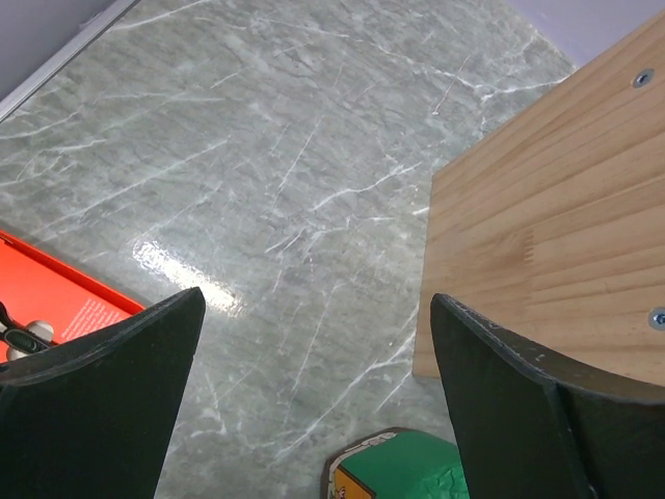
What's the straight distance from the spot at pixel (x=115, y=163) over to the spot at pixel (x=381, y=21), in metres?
Straight line: 0.313 metres.
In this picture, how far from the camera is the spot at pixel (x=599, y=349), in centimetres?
Estimated at 19.9 centimetres.
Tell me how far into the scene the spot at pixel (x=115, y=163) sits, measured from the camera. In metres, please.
0.315 metres or so.
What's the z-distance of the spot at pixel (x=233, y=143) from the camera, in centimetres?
Estimated at 35.1 centimetres.
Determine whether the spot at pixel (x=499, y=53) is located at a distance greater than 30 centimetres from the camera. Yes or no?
yes
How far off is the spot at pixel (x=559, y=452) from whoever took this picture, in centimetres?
It's about 6.5 centimetres away.
